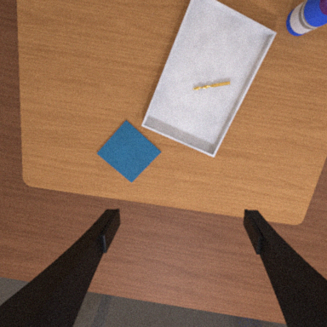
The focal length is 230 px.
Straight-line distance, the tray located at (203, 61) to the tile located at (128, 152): twenty-two centimetres.
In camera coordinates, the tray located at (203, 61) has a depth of forty centimetres.
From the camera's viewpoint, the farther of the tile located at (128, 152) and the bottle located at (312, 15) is the tile.
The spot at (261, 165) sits forty-five centimetres from the camera.
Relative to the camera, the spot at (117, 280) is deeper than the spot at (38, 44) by fourteen centimetres.
